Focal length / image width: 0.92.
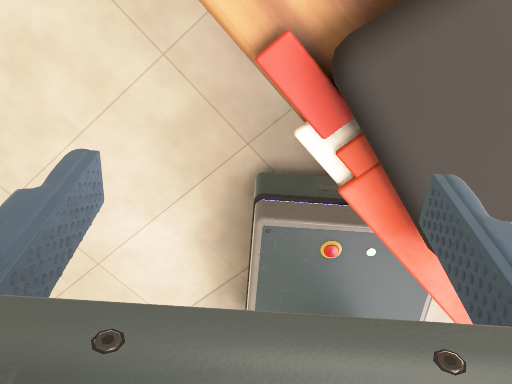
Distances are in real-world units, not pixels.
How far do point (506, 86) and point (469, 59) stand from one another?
0.04 meters

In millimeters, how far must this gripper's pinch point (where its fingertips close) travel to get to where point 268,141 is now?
1067

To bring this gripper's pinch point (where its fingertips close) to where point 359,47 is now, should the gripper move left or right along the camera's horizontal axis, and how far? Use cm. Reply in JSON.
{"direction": "right", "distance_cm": 6.6}

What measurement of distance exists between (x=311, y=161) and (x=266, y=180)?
0.14 m

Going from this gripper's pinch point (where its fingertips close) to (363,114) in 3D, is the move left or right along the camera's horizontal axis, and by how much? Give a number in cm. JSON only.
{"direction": "right", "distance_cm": 7.4}

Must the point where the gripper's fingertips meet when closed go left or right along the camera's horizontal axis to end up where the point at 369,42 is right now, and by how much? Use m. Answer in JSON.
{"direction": "right", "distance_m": 0.073}

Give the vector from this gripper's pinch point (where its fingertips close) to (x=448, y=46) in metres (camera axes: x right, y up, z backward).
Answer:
(0.124, 0.094, -0.149)

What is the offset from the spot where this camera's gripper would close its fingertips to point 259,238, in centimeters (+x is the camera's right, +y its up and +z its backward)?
(0.5, -10.5, -89.3)

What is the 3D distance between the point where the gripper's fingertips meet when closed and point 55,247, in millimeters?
70

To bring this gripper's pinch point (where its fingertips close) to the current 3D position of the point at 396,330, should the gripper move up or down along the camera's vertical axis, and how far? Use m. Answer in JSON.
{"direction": "down", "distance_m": 0.024}

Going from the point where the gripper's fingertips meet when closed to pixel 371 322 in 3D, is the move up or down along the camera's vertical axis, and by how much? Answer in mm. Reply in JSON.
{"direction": "down", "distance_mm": 23}

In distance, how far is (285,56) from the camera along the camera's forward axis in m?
0.36

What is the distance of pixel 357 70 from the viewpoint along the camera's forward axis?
0.32m

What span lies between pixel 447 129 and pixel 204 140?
93.0 centimetres

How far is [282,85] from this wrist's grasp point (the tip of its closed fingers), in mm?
229

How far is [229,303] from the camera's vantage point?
1.49 meters

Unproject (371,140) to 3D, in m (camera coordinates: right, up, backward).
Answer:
(0.087, 0.039, -0.357)

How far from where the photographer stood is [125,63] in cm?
113.1

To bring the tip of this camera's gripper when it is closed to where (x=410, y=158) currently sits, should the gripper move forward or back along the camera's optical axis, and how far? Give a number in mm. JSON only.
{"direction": "forward", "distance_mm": 185}

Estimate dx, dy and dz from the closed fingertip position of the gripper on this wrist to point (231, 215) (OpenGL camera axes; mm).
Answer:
(-72, -68, -1169)
